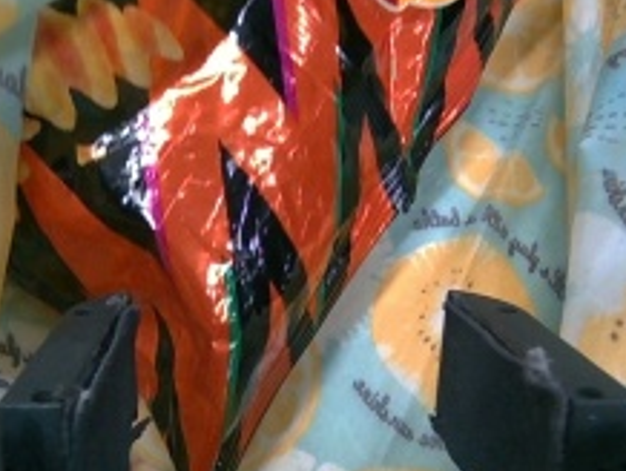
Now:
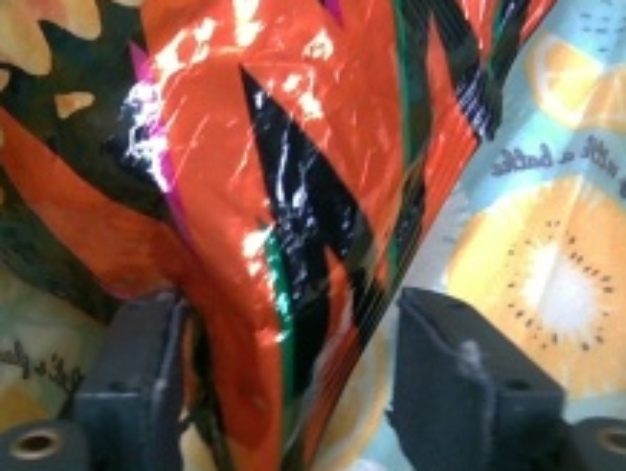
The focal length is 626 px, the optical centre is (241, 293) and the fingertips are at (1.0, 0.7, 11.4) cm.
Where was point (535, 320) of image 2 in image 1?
[437, 345]
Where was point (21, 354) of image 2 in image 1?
[12, 346]
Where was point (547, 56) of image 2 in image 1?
[461, 139]
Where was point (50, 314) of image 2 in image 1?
[39, 314]
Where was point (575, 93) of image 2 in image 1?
[480, 170]
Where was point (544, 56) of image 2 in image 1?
[459, 139]
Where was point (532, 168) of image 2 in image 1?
[444, 226]
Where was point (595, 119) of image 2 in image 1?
[494, 192]
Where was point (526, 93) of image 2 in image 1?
[444, 167]
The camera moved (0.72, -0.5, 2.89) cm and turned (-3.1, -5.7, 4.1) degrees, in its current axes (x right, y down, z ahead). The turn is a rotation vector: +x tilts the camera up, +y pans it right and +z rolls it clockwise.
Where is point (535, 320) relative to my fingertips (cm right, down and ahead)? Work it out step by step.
Match in image 1: (437, 345)
Lens distortion: small
With the camera's turn undone = (437, 345) rotated by (3.1, 5.7, -4.1) degrees = (509, 295)
Disparity in x = 509 - 535 = -26 px
Pixels from centre = 509 - 241 = 268 px
Depth = (focal length × move right - pixels from centre × move ahead) / disparity = (626 × 0.72 - 268 × 2.89) / (-26) = (450.72 - 774.52) / (-26) = -323.8 / (-26) = 12.5 cm
Right of the camera = (x - centre x) × depth / focal length = (535 - 241) × 12.5 / 626 = 5.9 cm
Down from the camera = (y - centre y) × depth / focal length = (320 - 293) × 12.5 / 626 = 0.5 cm
Offset = (right, down, depth) - fingertips = (5.9, 0.5, 12.5) - (1.0, 0.7, 11.4) = (4.9, -0.2, 1.1) cm
Between the fingers? maybe
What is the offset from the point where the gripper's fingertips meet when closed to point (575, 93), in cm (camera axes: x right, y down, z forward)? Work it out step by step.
Match in image 1: (480, 170)
Lens distortion: small, but the shift is too small to rely on once the turn is undone
Depth ≈ 14.3 cm
Right of the camera = (x - centre x) × depth / focal length = (575 - 241) × 14.3 / 626 = 7.6 cm
Down from the camera = (y - centre y) × depth / focal length = (93 - 293) × 14.3 / 626 = -4.6 cm
Offset = (right, down, depth) - fingertips = (7.6, -4.6, 14.3) - (1.0, 0.7, 11.4) = (6.6, -5.3, 2.9) cm
Between the fingers? no
